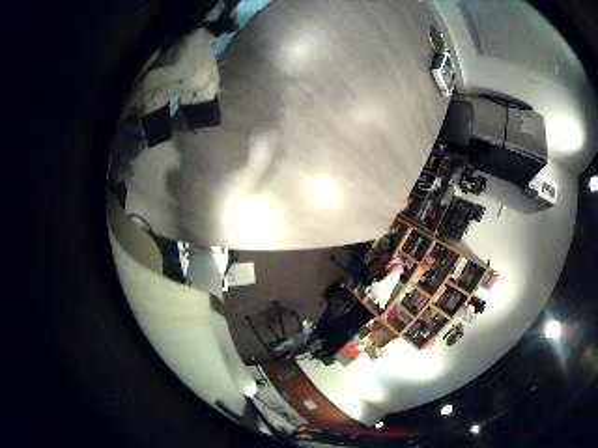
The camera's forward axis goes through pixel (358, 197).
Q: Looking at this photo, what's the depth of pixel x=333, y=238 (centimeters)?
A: 36.7
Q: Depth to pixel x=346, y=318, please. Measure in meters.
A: 1.850
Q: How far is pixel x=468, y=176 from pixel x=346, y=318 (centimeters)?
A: 287.4
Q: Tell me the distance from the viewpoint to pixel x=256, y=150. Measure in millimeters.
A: 179
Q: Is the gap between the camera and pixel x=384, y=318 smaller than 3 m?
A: yes
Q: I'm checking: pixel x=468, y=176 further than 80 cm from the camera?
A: yes
